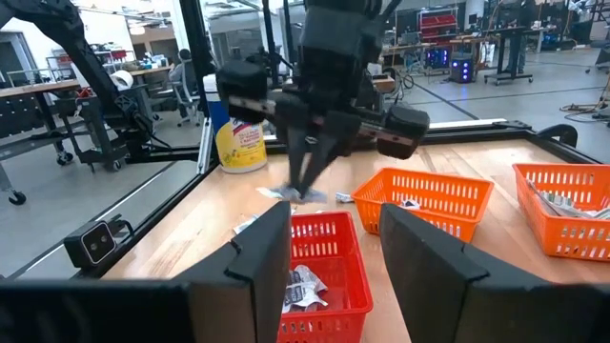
Fingers up or down in cam image for the red basket at 325,242: Down.
camera-to-red basket at 325,242 distance: 37.9 cm.
